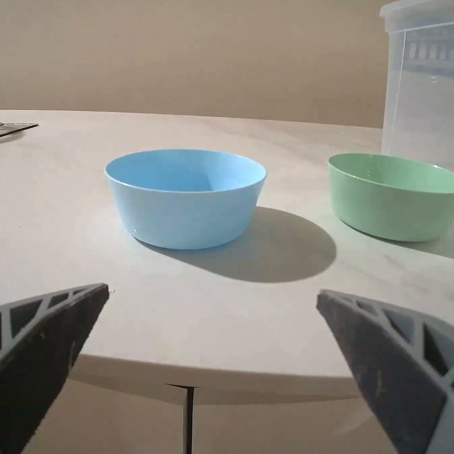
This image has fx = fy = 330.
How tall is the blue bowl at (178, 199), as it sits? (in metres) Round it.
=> roughly 0.05 meters
